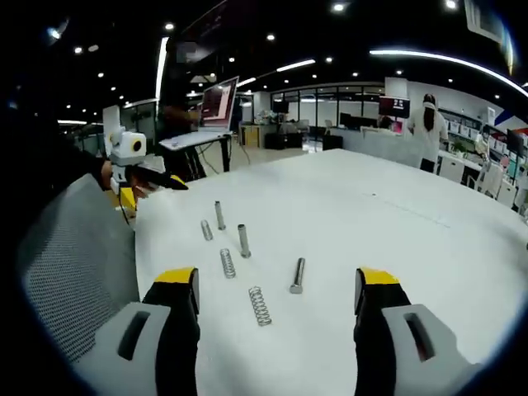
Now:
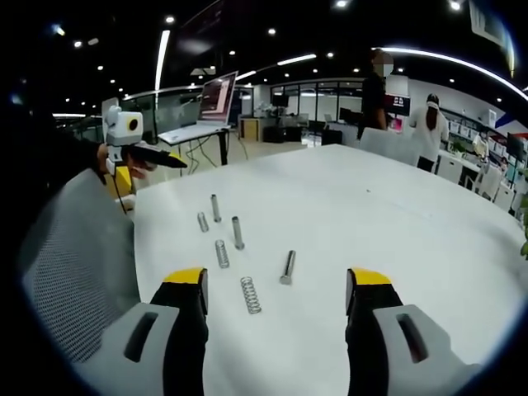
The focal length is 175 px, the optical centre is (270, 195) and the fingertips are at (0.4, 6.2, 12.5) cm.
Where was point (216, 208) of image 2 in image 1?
[220, 215]
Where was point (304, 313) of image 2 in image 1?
[317, 322]
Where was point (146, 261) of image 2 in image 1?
[147, 267]
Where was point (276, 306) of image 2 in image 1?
[286, 316]
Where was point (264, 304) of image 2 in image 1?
[273, 314]
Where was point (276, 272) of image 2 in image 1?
[286, 281]
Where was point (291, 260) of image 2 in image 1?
[301, 268]
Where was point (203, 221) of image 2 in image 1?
[207, 229]
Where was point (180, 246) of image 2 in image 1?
[183, 254]
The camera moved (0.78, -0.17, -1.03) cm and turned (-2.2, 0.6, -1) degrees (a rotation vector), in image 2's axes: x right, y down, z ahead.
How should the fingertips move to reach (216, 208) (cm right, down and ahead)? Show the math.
In image 1: (220, 215)
Lens distortion: small
Corrected for the turn = (220, 215) rotated by (2.2, -0.6, 1) degrees = (218, 207)
Shift in x = 218 − 216 = 2 px, too small to triangulate
Depth by eye ≈ 33.6 cm
Right of the camera ≈ -10.8 cm
Down from the camera ≈ 2.5 cm
From the fingertips = (right, down, depth) − fingertips = (-10.8, 2.5, 33.6) − (0.4, 6.2, 12.5) = (-11.2, -3.7, 21.1) cm
Would the fingertips close on that exact spot? no
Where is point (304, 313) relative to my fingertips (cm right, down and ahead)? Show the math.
In image 1: (317, 322)
Lens distortion: too large to triangulate
Depth by eye ≈ 17.5 cm
Right of the camera ≈ 4.1 cm
Down from the camera ≈ 14.3 cm
From the fingertips = (right, down, depth) − fingertips = (4.1, 14.3, 17.5) − (0.4, 6.2, 12.5) = (3.7, 8.1, 5.0) cm
Would the fingertips close on that exact spot? no
